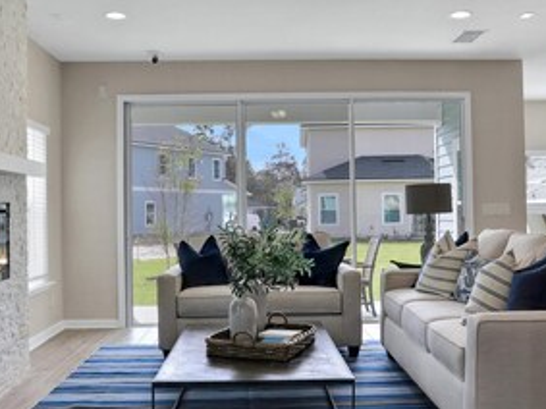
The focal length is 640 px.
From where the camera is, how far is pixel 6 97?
4439mm

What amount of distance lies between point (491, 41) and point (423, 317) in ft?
11.3

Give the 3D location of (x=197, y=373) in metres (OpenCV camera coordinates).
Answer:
(-0.36, 0.80, 3.01)

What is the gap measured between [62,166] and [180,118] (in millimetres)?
1318

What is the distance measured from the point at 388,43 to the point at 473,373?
4.06 meters

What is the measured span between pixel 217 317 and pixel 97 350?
4.05ft

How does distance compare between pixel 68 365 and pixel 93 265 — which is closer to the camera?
pixel 68 365

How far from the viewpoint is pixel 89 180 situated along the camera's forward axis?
6.64 meters

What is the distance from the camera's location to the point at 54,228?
6367 millimetres

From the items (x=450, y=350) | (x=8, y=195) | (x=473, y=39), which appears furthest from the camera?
(x=473, y=39)

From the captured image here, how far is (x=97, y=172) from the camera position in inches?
262

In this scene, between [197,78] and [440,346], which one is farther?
[197,78]

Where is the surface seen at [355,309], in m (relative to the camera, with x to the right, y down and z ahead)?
(0.64, 0.82, 4.98)

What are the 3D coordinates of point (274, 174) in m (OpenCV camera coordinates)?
(0.02, -0.32, 6.84)

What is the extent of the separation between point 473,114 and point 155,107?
3.40 meters

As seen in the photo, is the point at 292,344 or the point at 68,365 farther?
the point at 68,365

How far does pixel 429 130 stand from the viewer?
7068 mm

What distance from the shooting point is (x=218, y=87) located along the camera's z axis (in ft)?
22.1

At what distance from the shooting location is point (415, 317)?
3.96 meters

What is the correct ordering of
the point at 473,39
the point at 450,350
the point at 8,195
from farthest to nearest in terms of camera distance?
the point at 473,39 > the point at 8,195 > the point at 450,350

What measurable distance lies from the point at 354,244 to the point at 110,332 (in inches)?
107

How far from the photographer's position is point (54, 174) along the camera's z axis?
638 centimetres

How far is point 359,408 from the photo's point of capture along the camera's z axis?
12.2 feet
